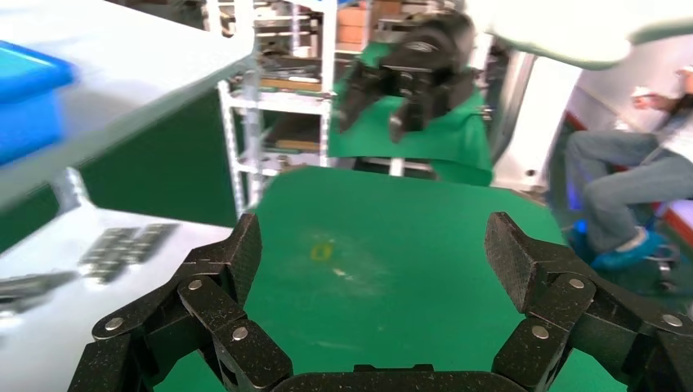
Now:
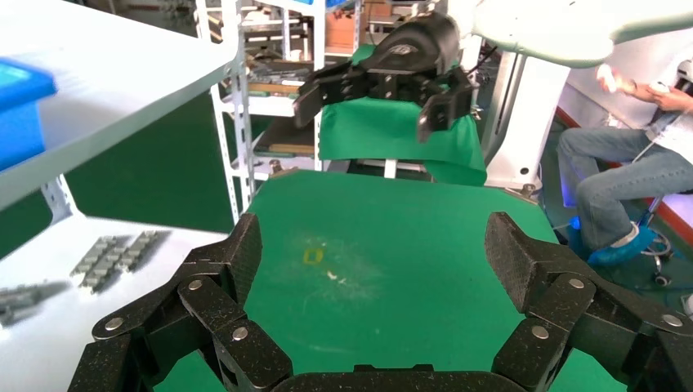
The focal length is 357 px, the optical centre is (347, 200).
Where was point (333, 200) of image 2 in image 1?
[341, 197]
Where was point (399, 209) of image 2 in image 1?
[406, 208]
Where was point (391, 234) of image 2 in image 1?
[398, 233]
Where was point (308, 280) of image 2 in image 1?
[315, 276]
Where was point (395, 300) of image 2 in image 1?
[401, 299]
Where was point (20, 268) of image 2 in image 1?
[29, 257]
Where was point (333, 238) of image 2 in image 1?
[341, 234]
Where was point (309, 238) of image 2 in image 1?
[316, 235]
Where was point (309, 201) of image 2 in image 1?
[316, 197]
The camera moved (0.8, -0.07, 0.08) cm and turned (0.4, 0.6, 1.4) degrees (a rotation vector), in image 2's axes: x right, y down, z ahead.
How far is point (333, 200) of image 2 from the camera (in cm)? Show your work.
Same point in image 1: (341, 197)
Lens distortion: small
Corrected for the turn = (341, 197) rotated by (-0.4, -0.6, -1.4) degrees = (337, 200)
Shift in x = 337 - 333 = 4 px, too small to triangulate
Depth ≈ 71.3 cm
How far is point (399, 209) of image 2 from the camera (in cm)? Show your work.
Same point in image 1: (406, 208)
Lens distortion: small
Corrected for the turn = (406, 208) rotated by (-0.4, -0.6, -1.4) degrees = (402, 209)
Shift in x = 402 - 399 = 3 px, too small to triangulate
Depth ≈ 70.1 cm
